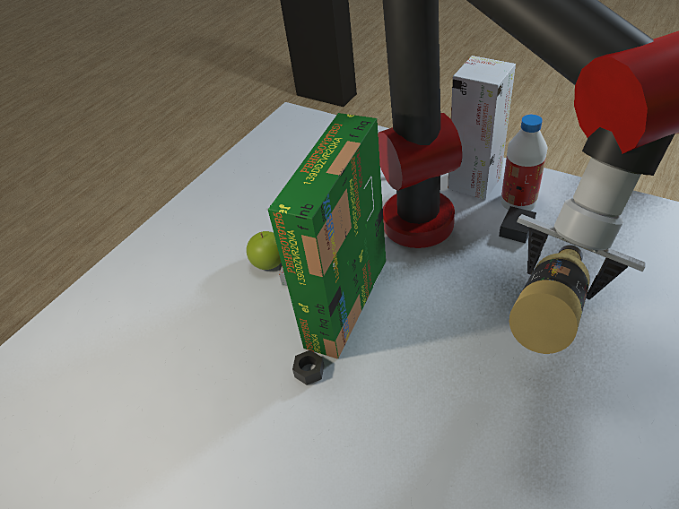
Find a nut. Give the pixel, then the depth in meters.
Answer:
(307,360), 0.787 meters

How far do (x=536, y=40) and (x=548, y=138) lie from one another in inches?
69.01

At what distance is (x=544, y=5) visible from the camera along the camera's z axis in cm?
54.6

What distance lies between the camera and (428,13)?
69.7cm

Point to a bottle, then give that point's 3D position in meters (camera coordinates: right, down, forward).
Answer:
[552, 302], at (0.193, 0.044, 0.514)

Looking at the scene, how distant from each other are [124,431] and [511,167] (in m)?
0.697

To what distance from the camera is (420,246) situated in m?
0.921

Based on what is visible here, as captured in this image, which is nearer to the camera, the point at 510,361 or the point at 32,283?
the point at 510,361

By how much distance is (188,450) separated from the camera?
72.1 cm

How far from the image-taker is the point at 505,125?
0.939 m

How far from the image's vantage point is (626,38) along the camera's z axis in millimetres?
516

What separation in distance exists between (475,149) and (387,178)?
16.8 centimetres

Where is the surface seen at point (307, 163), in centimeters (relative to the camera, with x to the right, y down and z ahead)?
(-3.8, -10.8, 67.1)

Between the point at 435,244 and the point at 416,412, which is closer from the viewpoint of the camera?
the point at 416,412

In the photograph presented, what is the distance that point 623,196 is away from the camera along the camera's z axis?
55.4cm

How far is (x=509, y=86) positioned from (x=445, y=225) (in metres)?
0.238

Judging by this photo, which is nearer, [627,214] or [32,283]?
[627,214]

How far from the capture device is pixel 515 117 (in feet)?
7.565

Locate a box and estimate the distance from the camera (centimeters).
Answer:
(481, 123), 89.2 centimeters

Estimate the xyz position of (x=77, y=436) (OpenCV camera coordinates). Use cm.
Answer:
(-35.0, 24.4, 75.1)
